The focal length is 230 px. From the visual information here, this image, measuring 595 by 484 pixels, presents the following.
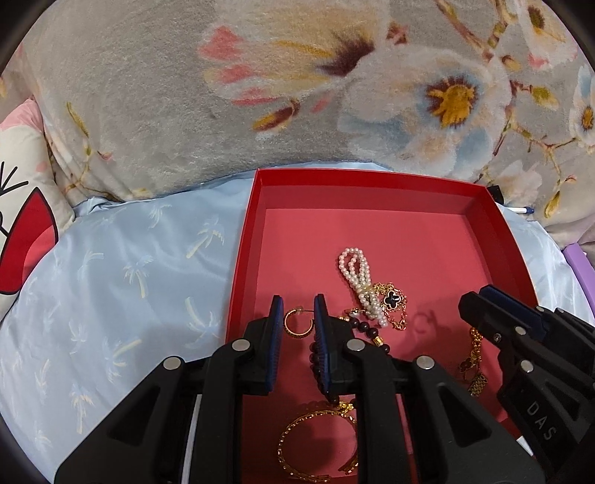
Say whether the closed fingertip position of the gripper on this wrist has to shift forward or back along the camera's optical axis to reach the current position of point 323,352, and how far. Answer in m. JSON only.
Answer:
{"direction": "back", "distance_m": 0.053}

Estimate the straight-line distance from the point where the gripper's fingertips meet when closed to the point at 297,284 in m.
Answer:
0.05

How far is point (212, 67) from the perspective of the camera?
0.16 meters

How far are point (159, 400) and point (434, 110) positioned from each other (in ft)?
0.98

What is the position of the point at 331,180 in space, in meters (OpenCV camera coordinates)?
(0.030, -0.053, 0.195)

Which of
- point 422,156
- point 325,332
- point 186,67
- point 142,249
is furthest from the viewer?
point 422,156

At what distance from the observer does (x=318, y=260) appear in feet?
0.62

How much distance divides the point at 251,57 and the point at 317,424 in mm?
301

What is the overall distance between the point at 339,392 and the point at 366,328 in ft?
0.30

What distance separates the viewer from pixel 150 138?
0.22 metres

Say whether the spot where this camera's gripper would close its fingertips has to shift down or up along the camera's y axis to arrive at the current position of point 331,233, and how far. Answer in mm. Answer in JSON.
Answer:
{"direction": "up", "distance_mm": 42}

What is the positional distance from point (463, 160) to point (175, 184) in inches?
15.96

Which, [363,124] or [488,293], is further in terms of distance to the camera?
[363,124]

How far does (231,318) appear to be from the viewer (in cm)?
11.6

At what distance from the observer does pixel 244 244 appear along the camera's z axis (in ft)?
0.49

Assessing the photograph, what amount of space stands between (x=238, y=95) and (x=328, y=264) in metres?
0.19

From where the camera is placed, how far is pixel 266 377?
0.06m

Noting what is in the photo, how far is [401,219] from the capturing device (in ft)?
0.70

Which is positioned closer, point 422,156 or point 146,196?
point 422,156

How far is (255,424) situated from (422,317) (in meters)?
0.15

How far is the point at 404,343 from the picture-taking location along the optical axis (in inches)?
5.76

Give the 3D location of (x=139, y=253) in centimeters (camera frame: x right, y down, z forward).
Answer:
(-17.4, 1.3, 20.9)

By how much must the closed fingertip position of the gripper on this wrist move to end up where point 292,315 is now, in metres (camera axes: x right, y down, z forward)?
(-0.003, 0.020, 0.032)

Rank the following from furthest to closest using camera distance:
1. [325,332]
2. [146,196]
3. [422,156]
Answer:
[146,196], [422,156], [325,332]

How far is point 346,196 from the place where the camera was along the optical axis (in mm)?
209

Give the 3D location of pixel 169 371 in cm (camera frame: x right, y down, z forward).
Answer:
(-4.2, 4.3, 5.7)
